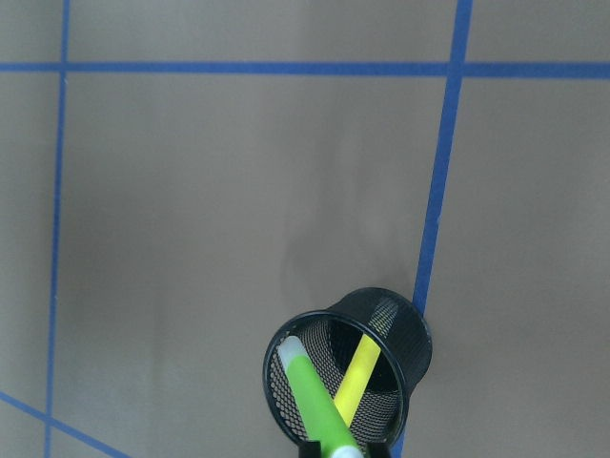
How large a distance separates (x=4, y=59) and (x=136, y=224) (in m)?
0.28

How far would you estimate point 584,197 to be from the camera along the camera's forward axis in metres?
0.28

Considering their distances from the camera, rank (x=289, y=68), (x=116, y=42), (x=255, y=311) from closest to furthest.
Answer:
1. (x=289, y=68)
2. (x=255, y=311)
3. (x=116, y=42)

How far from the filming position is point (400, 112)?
1.086 ft

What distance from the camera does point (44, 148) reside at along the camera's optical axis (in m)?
0.51

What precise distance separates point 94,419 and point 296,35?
1.507 ft

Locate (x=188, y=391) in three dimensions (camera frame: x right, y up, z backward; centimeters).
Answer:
(-11.5, -16.2, -43.4)

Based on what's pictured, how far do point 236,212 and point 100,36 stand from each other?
0.806 ft

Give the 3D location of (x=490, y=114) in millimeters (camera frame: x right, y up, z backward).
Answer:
(129, 79, -305)

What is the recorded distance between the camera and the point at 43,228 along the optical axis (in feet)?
1.68

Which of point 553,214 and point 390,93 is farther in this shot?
point 390,93

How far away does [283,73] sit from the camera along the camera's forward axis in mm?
370

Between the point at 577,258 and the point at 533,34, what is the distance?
15.0cm

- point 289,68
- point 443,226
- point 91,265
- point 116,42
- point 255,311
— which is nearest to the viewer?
point 443,226

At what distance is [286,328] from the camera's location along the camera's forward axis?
27.3cm

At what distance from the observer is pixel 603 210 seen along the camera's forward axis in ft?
0.92

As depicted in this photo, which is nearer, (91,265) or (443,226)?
(443,226)

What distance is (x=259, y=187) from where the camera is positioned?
1.268 feet

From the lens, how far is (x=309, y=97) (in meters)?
0.36

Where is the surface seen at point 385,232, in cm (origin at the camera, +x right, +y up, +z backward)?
(6.2, -0.4, -34.1)

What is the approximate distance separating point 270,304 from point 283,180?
0.11 meters

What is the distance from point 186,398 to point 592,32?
0.45 metres

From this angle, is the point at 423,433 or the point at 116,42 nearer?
the point at 423,433
